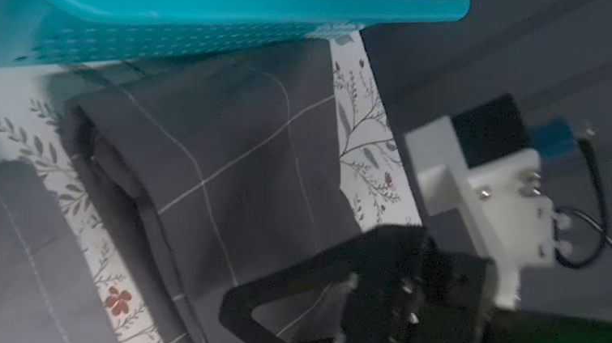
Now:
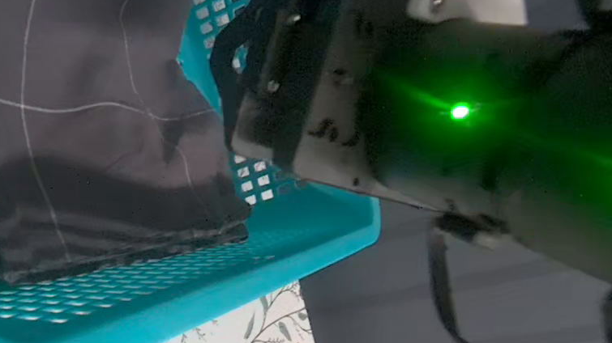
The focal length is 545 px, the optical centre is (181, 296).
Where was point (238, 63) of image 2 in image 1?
moved
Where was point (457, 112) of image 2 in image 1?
moved
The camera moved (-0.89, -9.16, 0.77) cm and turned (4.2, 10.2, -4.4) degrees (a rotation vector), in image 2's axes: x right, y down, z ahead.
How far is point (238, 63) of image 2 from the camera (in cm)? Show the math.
In image 1: it moved, so can't triangulate
Estimated depth ≈ 18.7 cm
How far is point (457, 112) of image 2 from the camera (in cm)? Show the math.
In image 1: it moved, so can't triangulate
Estimated depth ≈ 13.9 cm
